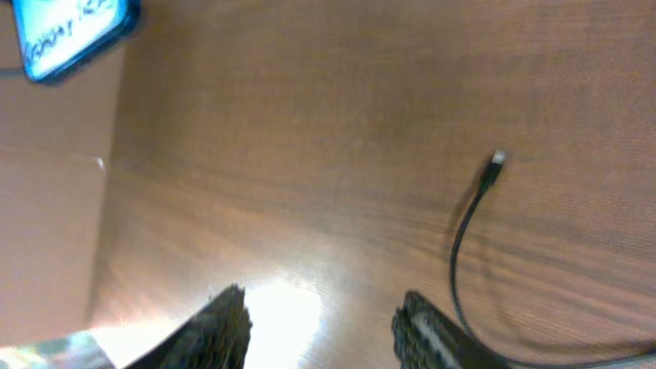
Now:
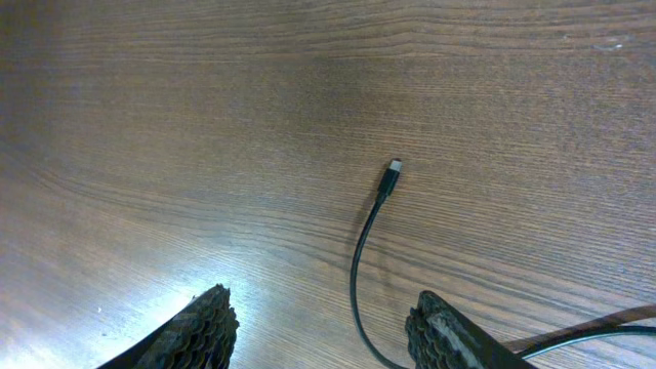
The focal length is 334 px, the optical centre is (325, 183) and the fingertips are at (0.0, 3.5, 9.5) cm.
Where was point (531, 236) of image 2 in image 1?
out of view
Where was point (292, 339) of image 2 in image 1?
[386, 324]
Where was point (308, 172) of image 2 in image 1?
[408, 166]
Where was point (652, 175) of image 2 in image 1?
out of view
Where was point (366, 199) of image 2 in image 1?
[467, 191]
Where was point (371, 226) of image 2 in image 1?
[470, 218]
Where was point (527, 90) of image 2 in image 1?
out of view
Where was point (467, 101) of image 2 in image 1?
[582, 92]
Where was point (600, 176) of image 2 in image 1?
out of view
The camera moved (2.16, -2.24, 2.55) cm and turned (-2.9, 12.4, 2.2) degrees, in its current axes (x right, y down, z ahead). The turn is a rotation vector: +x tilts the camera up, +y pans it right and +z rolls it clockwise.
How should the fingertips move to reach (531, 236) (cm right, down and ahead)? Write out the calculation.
In image 1: out of view, so can't triangulate
Estimated depth: about 20.1 cm
Right of the camera: about 12.6 cm
Down from the camera: about 3.2 cm
From the fingertips = (right, down, depth) - fingertips = (12.6, 3.2, 20.1) - (0.0, 3.5, 9.5) = (12.6, -0.3, 10.6) cm
Between the fingers? no
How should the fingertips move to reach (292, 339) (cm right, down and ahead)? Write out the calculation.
In image 1: (386, 324)
Lens distortion: small
Without the rotation = (386, 324) rotated by (2.9, -12.4, -2.2) degrees = (317, 301)
Shift in y = 301 - 339 = -38 px
Pixels from centre = 301 - 183 = 118 px
Depth = (focal length * move down - pixels from centre * move ahead) / shift = (334 * (-2.24) - 118 * 2.55) / (-38) = (-748.16 - 300.9) / (-38) = -1049.06 / (-38) = 27.6 cm
Right of the camera = (x - centre x) * depth / focal length = (292 - 325) * 27.6 / 334 = -2.7 cm
Down from the camera = (y - centre y) * depth / focal length = (339 - 183) * 27.6 / 334 = 12.9 cm
From the fingertips = (right, down, depth) - fingertips = (-2.7, 12.9, 27.6) - (0.0, 3.5, 9.5) = (-2.7, 9.4, 18.1) cm
Between the fingers? no
